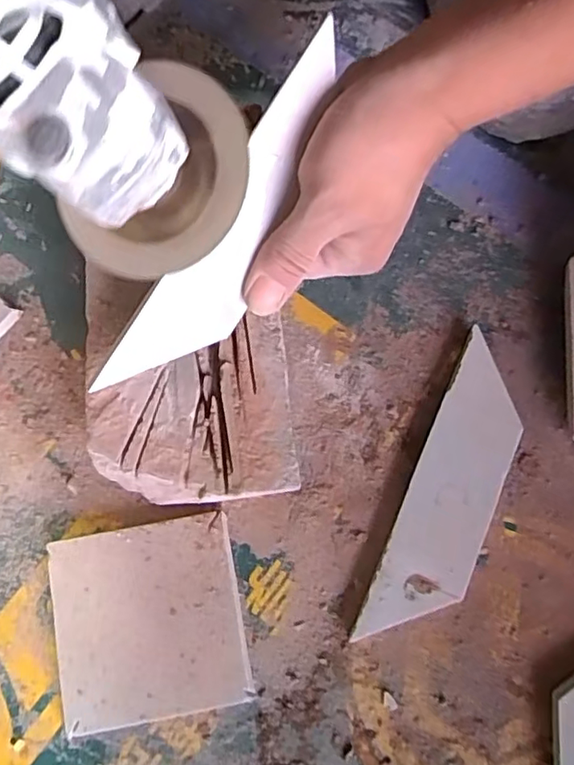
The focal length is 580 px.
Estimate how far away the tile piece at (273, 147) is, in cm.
27.9
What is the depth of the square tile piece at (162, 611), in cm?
31.6
